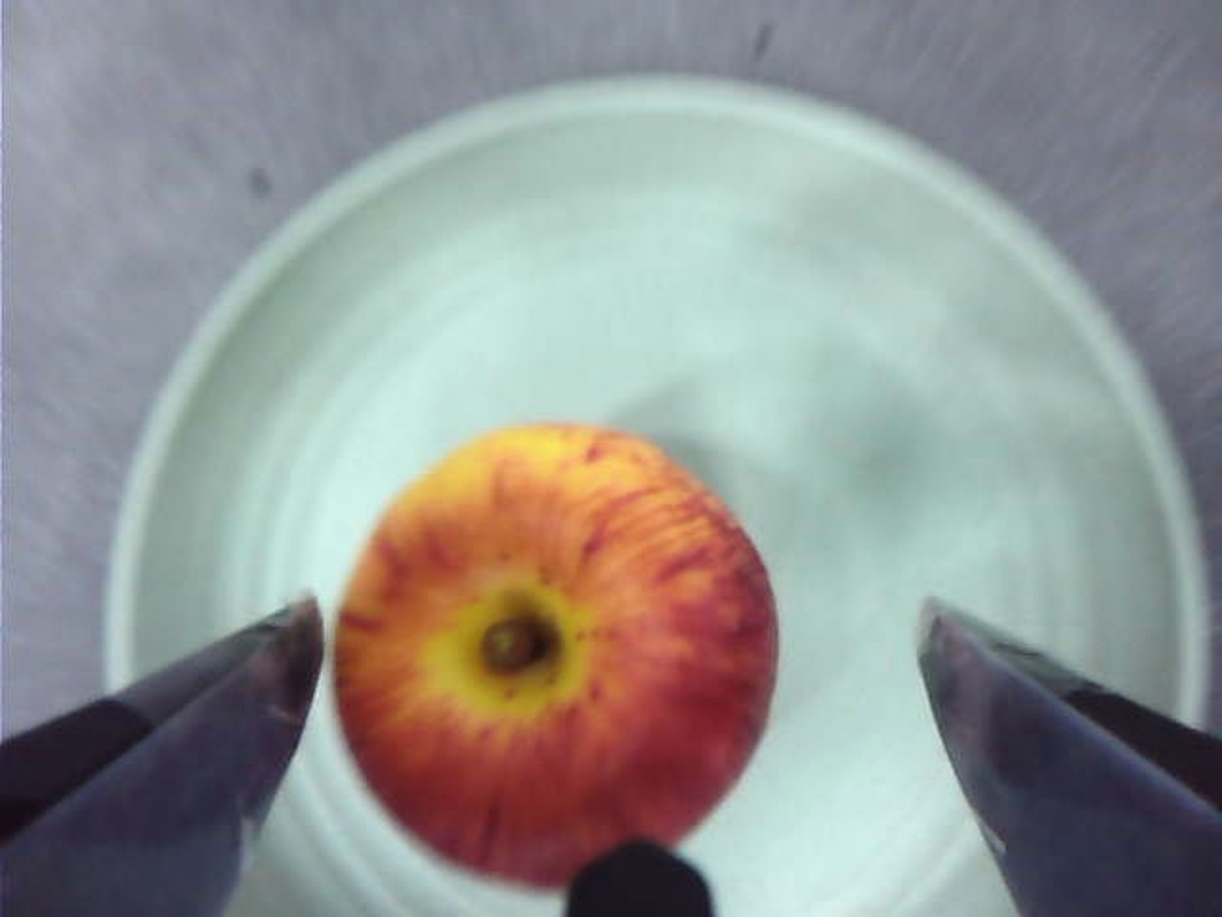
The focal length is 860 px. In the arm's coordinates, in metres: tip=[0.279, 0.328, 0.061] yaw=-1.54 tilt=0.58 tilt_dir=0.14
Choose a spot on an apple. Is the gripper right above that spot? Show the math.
Apple: pixel (558, 629)
Where the gripper would land: (625, 622)
Offset right in the picture ≈ -0.009 m
Offset up in the picture ≈ -0.002 m
Picture right, in the arm's axes = (cos(yaw), sin(yaw)) = (cos(-1.54), sin(-1.54)) = (0.031, -1.000)
Picture up, in the arm's axes = (-sin(yaw), cos(yaw)) = (1.000, 0.031)
Move = offset right × picture right + offset up × picture up = -0.009 × (0.031, -1.000) + (-0.002) × (1.000, 0.031) = (-0.002, 0.009) m
Target = tip + move = (0.279, 0.328) + (-0.002, 0.009) = (0.277, 0.337) m
Distance to move = √((-0.002)² + 0.009²) = 0.009 m
Lined up (within 0.02 m)? 0.009 < 0.02, so yes
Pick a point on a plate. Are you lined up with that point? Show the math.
Plate: pixel (739, 276)
Where the gripper would land: (625, 622)
Offset right in the picture ≈ 0.021 m
Offset up in the picture ≈ 0.076 m
Picture right, in the arm's axes = (cos(yaw), sin(yaw)) = (cos(-1.54), sin(-1.54)) = (0.031, -1.000)
Picture up, in the arm's axes = (-sin(yaw), cos(yaw)) = (1.000, 0.031)
Move = offset right × picture right + offset up × picture up = 0.021 × (0.031, -1.000) + 0.076 × (1.000, 0.031) = (0.077, -0.019) m
Target = tip + move = (0.279, 0.328) + (0.077, -0.019) = (0.356, 0.309) m
Distance to move = √(0.077² + (-0.019)²) = 0.079 m
Lined up (within 0.02 m)? 0.079 ≥ 0.02, so no
